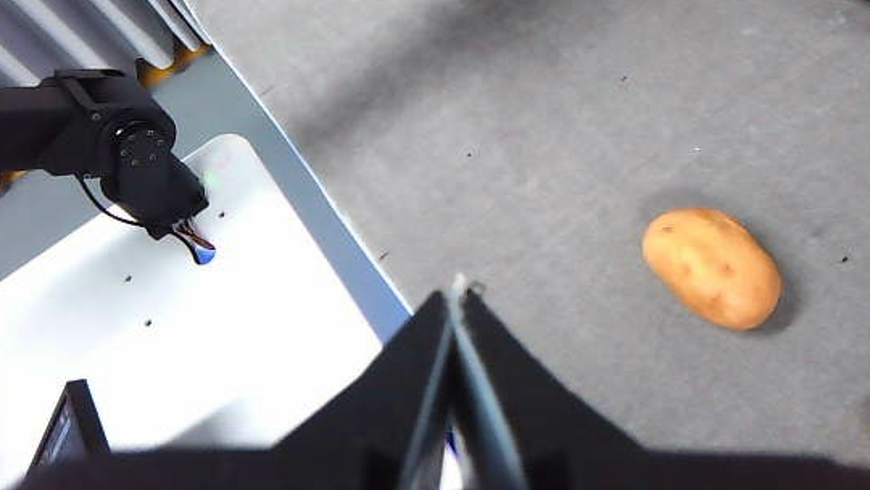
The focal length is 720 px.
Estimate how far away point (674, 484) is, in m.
0.055
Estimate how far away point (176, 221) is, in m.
0.616
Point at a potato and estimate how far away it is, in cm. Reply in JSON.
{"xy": [698, 250], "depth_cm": 46.0}
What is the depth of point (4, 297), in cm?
62.8
